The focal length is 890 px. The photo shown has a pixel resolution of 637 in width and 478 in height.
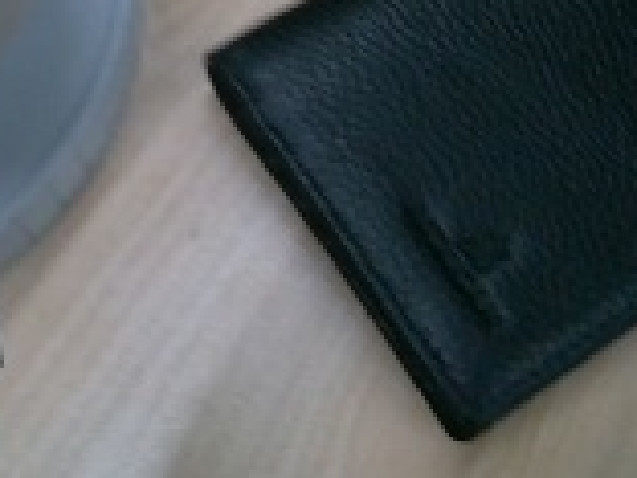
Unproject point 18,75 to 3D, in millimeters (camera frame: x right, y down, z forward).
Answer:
(-65, -35, 185)

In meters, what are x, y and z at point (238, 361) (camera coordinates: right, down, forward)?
(-0.017, 0.024, 0.180)

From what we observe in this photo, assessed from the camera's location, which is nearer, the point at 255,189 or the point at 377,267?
the point at 377,267

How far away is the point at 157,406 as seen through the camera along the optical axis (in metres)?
0.18

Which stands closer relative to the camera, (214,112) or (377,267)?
(377,267)

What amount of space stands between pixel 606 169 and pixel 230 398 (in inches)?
3.41

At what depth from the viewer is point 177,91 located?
19.9 cm

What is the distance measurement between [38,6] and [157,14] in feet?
0.09

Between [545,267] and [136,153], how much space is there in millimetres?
89

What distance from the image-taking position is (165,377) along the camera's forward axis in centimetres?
17.8

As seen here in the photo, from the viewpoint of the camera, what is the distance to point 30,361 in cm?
17.8

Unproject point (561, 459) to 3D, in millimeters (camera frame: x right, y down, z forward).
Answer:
(45, 41, 177)

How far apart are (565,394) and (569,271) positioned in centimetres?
2.5

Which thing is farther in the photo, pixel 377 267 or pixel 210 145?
pixel 210 145

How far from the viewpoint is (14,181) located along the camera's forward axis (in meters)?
0.18

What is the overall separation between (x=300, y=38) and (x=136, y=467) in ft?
0.30

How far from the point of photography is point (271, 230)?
189 millimetres

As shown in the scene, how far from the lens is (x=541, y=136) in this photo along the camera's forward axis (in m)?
0.18

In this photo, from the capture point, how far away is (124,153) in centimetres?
19.4

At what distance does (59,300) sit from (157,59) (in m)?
0.06

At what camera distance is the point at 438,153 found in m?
0.18
